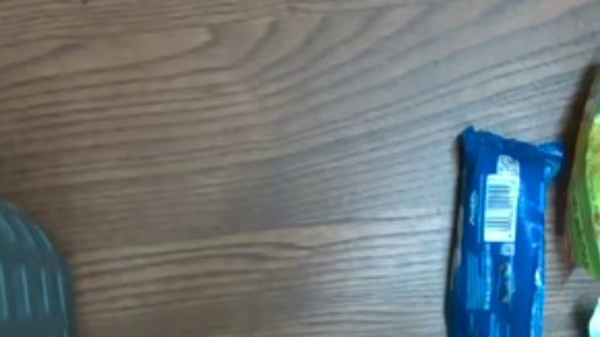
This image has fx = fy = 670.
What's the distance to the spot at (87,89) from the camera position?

Around 40.9 cm.

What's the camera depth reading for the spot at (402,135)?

Depth: 39.0 cm.

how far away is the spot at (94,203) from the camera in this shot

That's 39.9 cm.

